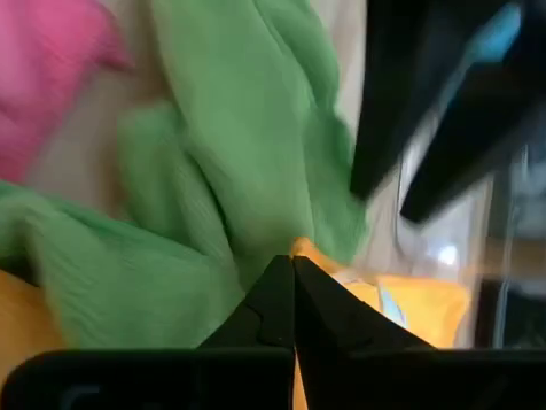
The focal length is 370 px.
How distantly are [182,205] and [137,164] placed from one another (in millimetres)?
20

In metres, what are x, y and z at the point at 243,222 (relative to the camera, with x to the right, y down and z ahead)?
(-0.010, 0.006, 0.124)

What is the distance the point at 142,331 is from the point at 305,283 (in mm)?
42

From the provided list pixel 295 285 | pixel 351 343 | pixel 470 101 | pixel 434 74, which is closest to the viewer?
pixel 351 343

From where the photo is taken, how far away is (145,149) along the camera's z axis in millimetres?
116

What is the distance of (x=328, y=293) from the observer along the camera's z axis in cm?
8.0

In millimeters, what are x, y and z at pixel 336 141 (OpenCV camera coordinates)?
(33, -33, 197)

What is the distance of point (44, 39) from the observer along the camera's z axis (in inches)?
4.30

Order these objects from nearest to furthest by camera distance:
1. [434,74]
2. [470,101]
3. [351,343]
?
[351,343]
[434,74]
[470,101]

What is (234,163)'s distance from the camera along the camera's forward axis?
4.77 inches

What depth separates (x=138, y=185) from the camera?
118 millimetres

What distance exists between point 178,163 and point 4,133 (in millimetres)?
48

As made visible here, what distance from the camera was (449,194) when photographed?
0.418 feet

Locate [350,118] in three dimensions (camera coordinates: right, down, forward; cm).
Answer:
(5.0, -5.6, 24.4)

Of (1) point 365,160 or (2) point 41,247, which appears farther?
(1) point 365,160

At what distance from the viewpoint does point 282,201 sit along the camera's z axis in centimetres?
13.0

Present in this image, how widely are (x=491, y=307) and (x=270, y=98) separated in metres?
0.37

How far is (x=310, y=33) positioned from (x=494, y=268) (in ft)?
1.17

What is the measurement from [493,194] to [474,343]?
0.561ft

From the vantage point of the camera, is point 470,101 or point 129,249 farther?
point 470,101

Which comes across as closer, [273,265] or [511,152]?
[273,265]

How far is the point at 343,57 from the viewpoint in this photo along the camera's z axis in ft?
0.79

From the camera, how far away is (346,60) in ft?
0.79
